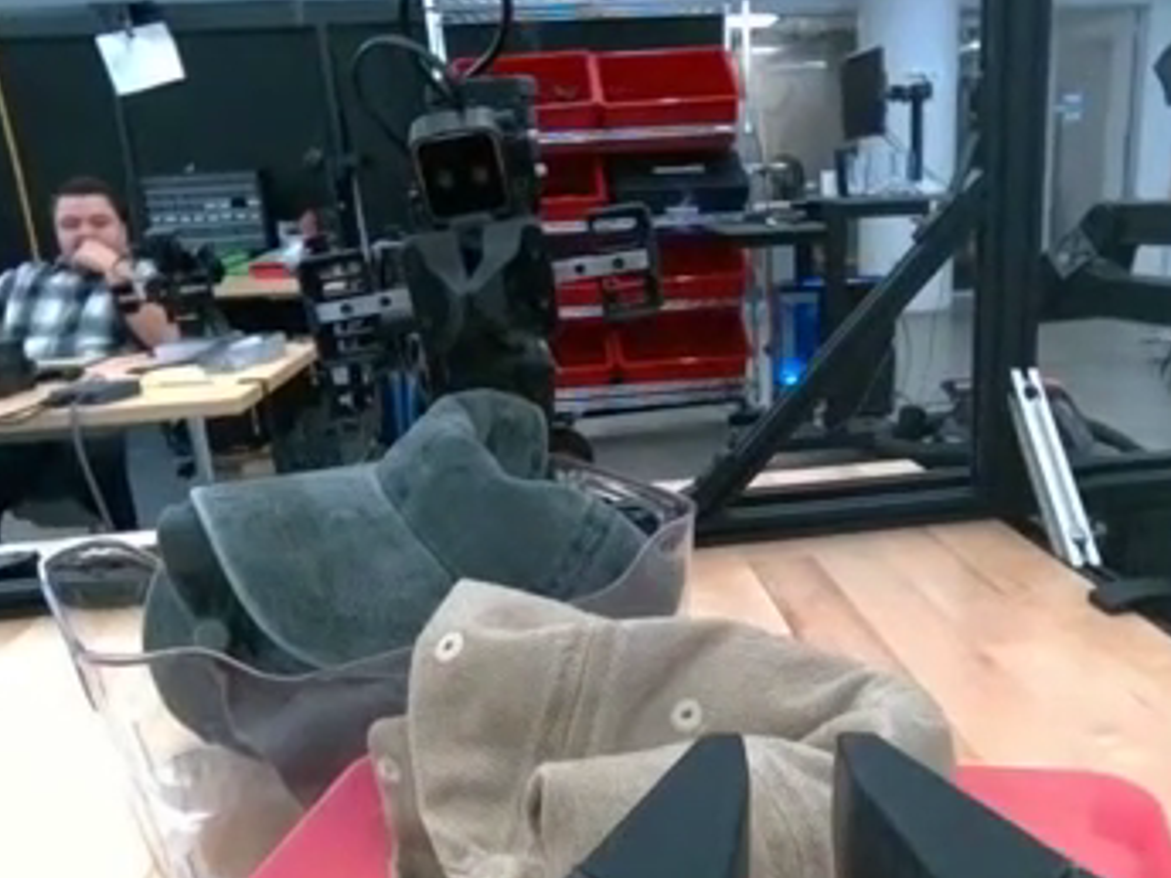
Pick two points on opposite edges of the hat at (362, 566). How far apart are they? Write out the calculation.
Real size ≈ 20.0 cm
Edge pixels: (168, 703), (546, 437)
Size in pixels = sqrt((546 - 168)^2 + (703 - 437)^2) = 462 px
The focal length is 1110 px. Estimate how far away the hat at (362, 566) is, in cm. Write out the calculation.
Distance = focal length * real size / size in pixels = 1110 * 20.0 / 462 = 48.1 cm
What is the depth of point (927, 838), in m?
0.079
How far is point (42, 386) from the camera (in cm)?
209.2
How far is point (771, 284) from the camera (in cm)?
446.2
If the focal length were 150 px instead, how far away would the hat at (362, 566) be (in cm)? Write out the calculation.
Distance = focal length * real size / size in pixels = 150 * 20.0 / 462 = 6.5 cm
